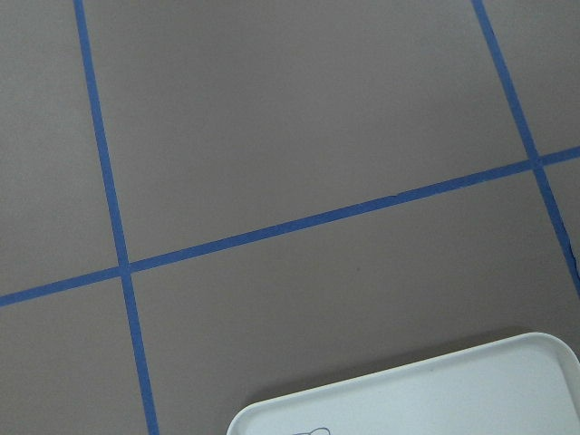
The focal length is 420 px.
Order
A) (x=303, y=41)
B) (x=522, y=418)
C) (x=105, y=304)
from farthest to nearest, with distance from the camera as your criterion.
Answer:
(x=303, y=41) > (x=105, y=304) > (x=522, y=418)

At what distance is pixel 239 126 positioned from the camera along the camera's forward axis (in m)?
0.419

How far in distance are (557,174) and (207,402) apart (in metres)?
0.383

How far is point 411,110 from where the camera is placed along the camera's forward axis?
1.338 ft

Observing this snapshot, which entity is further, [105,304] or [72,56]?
[72,56]

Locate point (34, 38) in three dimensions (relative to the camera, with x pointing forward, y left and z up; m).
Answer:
(0.452, 0.276, 0.196)

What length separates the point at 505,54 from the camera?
409 mm

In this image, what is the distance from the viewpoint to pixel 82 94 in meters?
0.437

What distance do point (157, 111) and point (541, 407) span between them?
44.7 centimetres

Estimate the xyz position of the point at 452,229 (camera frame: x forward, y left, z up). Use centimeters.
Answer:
(38.7, -14.9, -0.9)

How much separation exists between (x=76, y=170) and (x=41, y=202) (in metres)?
0.047

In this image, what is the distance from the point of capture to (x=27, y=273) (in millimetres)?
412

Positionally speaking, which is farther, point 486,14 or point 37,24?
point 37,24

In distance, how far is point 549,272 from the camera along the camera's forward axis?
37.5 centimetres

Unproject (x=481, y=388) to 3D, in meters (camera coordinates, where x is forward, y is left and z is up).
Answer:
(0.362, -0.165, -0.145)

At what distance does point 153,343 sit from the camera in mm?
393

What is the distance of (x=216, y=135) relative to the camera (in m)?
0.419

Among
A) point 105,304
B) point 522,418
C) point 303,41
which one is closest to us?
point 522,418

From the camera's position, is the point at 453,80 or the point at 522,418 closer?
the point at 522,418

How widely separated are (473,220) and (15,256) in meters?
0.443

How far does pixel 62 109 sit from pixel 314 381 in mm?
371

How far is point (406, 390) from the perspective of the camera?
14.43 inches

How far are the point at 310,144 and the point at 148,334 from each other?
23.7 cm
